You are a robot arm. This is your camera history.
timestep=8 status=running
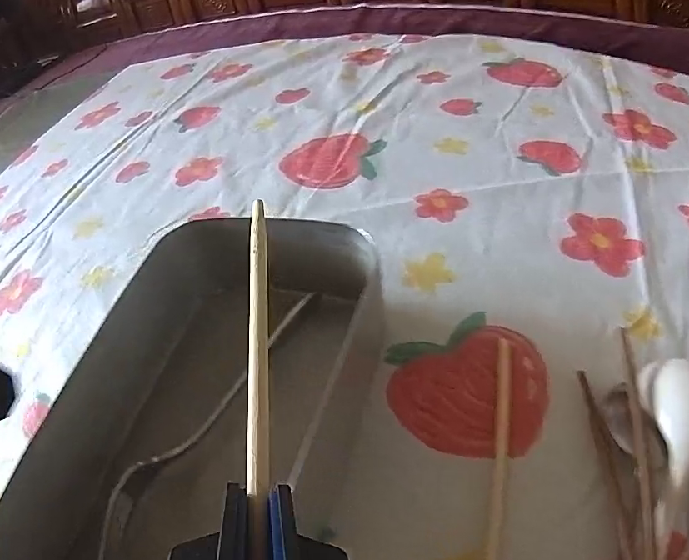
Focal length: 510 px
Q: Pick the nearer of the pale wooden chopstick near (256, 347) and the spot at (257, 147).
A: The nearer one is the pale wooden chopstick near (256, 347).
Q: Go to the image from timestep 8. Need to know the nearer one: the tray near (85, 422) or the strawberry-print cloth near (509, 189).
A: The closer one is the tray.
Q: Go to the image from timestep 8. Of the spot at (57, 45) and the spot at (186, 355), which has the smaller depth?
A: The spot at (186, 355) is nearer.
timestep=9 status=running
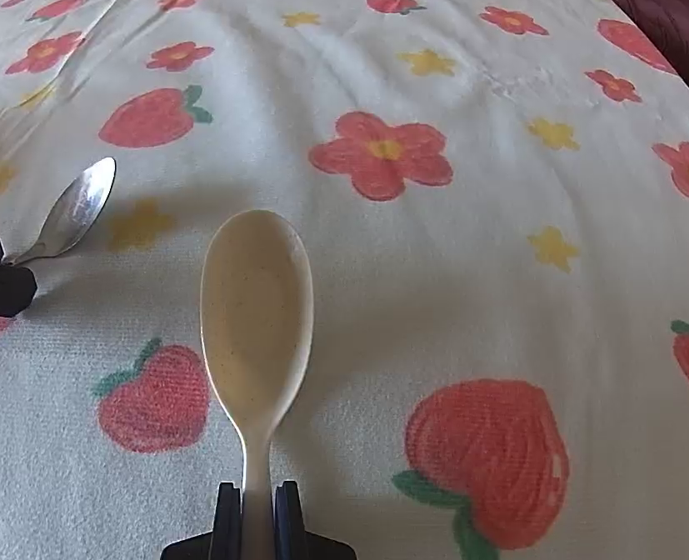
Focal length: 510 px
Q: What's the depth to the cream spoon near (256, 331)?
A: Around 14.3 cm.
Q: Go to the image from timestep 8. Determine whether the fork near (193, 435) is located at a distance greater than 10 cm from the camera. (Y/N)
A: Y
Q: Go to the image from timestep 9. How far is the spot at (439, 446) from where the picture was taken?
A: Its depth is about 13.2 cm.
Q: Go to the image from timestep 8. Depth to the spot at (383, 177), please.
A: Around 36.9 cm.
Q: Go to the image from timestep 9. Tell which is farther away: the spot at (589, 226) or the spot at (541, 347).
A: Looks like the spot at (589, 226).
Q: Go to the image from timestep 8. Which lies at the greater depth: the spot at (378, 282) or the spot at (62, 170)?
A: the spot at (62, 170)
